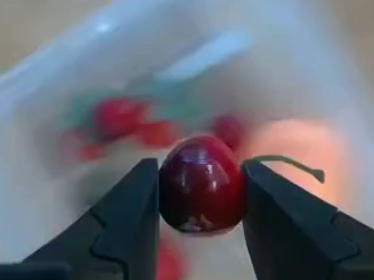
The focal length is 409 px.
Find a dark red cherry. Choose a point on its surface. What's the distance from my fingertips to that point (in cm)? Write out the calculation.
Where the fingertips would meet: pixel (210, 179), depth ≈ 10.9 cm
Dark red cherry: pixel (200, 173), depth ≈ 9.5 cm
Forward = object depth - fingertip depth = 9.5 - 10.9 = -1.4 cm
Right of the fingertips ≈ -0.4 cm
Down from the fingertips ≈ -0.4 cm
Total distance = sqrt(forward^2 + right^2 + down^2) = sqrt((-1.4)^2 + (-0.4)^2 + (-0.4)^2) = 1.5 cm
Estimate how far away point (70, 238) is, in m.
0.064
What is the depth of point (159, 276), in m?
0.230
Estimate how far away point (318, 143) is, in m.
0.195
